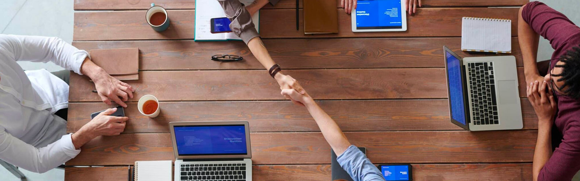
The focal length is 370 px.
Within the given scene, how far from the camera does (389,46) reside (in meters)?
1.91

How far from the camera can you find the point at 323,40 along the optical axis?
1.92 meters

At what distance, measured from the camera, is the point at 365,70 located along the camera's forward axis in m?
1.87

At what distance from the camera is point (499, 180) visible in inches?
69.0

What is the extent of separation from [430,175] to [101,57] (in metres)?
1.72

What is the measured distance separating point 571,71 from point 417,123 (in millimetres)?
651

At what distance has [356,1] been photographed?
195cm

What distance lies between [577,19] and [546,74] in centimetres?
134

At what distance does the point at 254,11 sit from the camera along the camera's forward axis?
1.93m

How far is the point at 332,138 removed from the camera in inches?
63.4

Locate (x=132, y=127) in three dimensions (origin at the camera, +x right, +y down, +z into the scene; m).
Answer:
(-0.77, 0.18, 1.81)

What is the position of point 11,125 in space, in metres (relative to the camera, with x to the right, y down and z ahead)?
(-1.28, 0.16, 1.69)

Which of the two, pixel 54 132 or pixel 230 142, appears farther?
pixel 54 132

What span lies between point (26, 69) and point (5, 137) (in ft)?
4.62

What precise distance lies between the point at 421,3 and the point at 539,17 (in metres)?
0.55

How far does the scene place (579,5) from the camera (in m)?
2.84

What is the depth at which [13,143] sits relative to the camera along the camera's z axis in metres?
1.63

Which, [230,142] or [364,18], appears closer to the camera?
[230,142]

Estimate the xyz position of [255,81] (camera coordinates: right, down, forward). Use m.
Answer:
(-0.17, -0.04, 1.85)

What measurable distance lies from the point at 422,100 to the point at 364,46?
397mm
